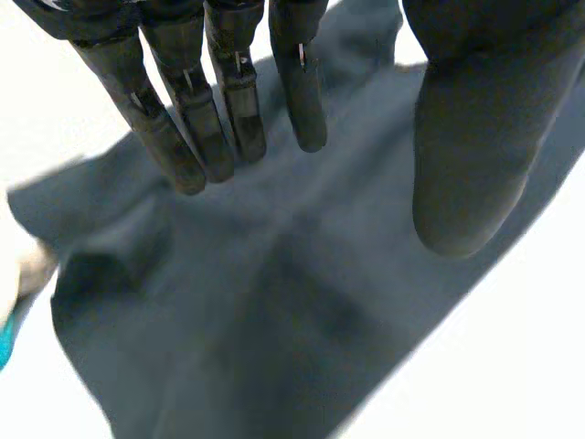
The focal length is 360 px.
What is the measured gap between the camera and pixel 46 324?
315 mm

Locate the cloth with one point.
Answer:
(275, 312)
